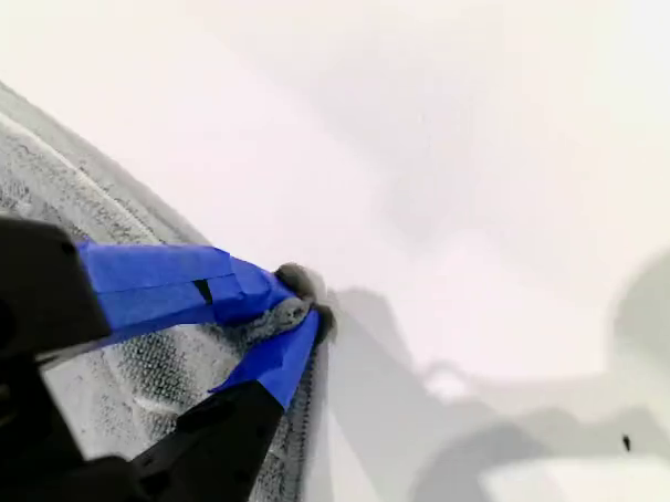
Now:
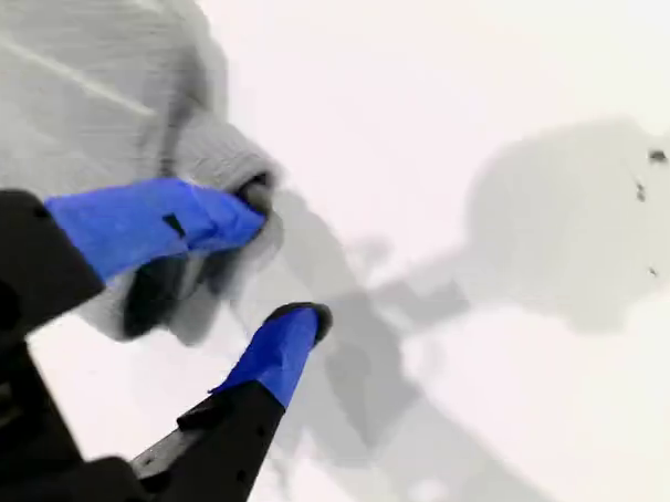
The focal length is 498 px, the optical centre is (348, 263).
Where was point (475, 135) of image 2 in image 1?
out of view
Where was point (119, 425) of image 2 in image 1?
out of view
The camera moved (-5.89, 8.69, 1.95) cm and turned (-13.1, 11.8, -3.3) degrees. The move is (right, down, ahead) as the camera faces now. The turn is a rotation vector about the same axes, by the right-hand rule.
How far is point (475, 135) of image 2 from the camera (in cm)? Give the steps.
Same point in image 1: out of view, so can't triangulate
Depth ≈ 13.9 cm
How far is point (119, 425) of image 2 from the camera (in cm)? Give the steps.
Same point in image 1: out of view, so can't triangulate
Depth ≈ 19.6 cm
